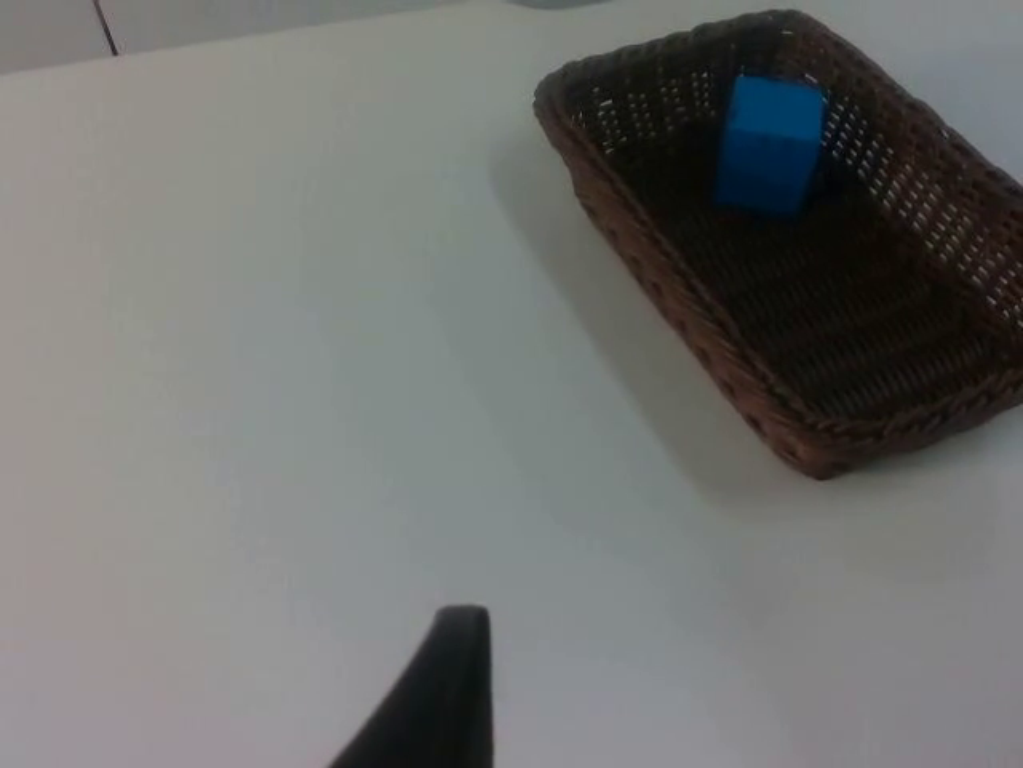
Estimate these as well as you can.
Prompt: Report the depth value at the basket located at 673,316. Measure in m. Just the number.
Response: 0.51

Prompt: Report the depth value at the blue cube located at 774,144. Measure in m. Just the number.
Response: 0.52

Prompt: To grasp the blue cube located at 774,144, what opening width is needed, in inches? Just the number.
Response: 2

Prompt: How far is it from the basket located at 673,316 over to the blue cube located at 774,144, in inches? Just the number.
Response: 4

